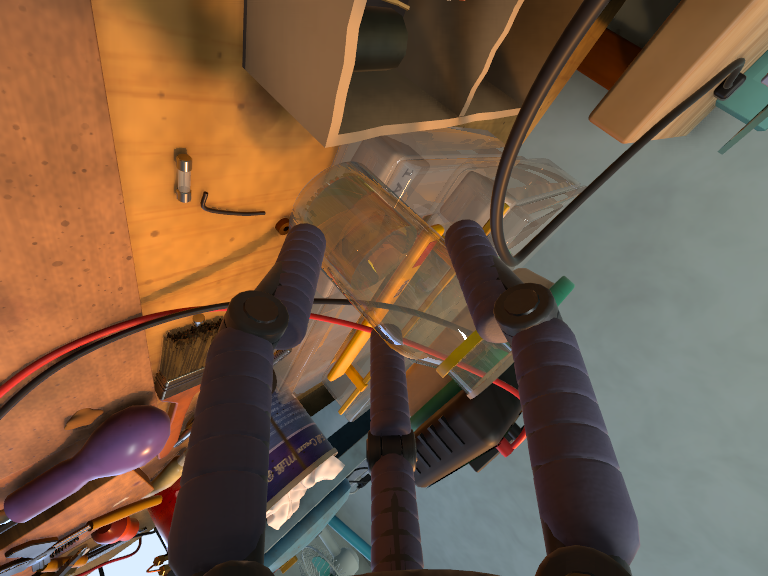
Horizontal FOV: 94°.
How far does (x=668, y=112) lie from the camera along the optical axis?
232 mm

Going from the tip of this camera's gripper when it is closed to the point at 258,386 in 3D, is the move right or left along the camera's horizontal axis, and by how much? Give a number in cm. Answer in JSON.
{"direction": "left", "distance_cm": 2.5}

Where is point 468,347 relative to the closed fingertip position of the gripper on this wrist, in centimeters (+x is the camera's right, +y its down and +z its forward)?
(2.7, 1.8, -1.2)

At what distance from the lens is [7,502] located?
0.20m

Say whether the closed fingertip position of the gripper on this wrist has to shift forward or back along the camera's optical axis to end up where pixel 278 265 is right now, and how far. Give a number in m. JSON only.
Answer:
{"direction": "back", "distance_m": 0.026}

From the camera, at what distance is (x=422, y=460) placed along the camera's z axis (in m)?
0.24

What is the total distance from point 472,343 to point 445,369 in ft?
0.04

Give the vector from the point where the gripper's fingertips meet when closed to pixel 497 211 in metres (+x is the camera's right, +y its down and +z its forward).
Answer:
(0.047, -0.034, 0.024)

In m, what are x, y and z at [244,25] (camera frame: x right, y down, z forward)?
(-0.047, -0.088, 0.120)

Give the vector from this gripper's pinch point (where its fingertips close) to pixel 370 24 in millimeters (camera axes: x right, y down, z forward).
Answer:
(-6, -97, 1)

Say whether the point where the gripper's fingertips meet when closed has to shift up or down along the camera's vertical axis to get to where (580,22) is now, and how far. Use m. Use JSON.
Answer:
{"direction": "up", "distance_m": 0.071}

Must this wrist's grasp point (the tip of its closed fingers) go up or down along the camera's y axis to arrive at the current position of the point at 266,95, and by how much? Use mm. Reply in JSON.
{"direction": "up", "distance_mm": 79}

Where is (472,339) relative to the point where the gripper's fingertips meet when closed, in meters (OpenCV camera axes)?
(0.028, 0.015, -0.012)

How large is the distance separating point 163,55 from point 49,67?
3.1cm

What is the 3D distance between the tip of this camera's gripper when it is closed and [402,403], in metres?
0.04

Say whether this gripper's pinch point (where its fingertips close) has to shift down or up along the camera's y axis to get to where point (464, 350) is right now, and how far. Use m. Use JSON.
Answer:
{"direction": "down", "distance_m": 0.019}

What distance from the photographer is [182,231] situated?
6.59 inches

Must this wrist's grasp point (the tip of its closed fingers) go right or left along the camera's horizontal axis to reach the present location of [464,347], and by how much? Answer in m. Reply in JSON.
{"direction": "right", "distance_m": 0.025}

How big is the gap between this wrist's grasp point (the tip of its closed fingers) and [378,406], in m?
0.04
